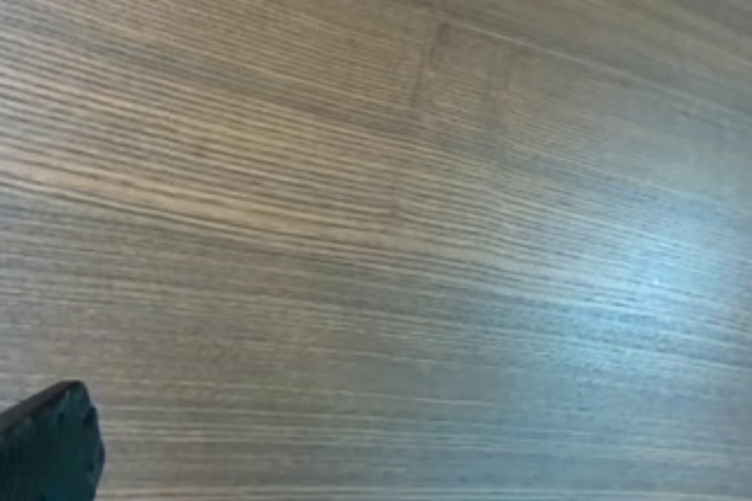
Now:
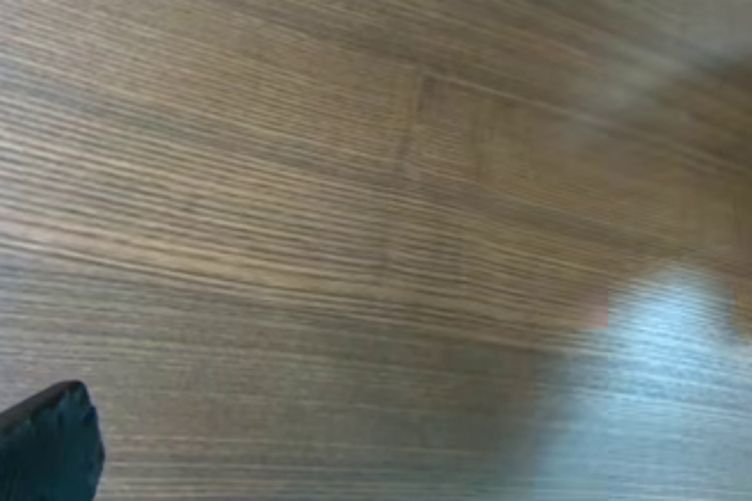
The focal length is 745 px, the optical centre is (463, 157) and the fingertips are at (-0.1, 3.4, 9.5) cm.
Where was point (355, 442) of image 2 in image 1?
[364, 391]
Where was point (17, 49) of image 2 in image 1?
out of view
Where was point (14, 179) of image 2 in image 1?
[17, 118]
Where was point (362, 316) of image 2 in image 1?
[371, 264]
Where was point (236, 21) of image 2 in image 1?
out of view
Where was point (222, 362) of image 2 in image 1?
[231, 308]
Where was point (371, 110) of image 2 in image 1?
[383, 56]
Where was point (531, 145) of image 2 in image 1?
[546, 95]
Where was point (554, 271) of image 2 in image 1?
[565, 223]
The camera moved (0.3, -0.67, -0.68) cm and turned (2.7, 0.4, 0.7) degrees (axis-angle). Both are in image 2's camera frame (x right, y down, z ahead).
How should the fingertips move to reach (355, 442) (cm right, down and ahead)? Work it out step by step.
Match in image 1: (364, 391)
Lens distortion: small, but there's too little parallax to triangulate reliably
Depth by eye ≈ 28.2 cm
Right of the camera = (x − centre x) × depth ÷ focal length = (355 − 463) × 28.2 ÷ 745 = -4.1 cm
Down from the camera = (y − centre y) × depth ÷ focal length = (442 − 157) × 28.2 ÷ 745 = 10.8 cm
Offset = (right, down, depth) − fingertips = (-4.1, 10.8, 28.2) − (-0.1, 3.4, 9.5) = (-4.0, 7.4, 18.7) cm
Between the fingers? no
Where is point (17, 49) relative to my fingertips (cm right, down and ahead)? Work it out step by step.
Match in image 1: out of view, so can't triangulate
Depth by eye ≈ 23.8 cm
Right of the camera ≈ -14.4 cm
Down from the camera ≈ -3.5 cm
Offset = (right, down, depth) − fingertips = (-14.4, -3.5, 23.8) − (-0.1, 3.4, 9.5) = (-14.3, -6.9, 14.3) cm
Between the fingers? no
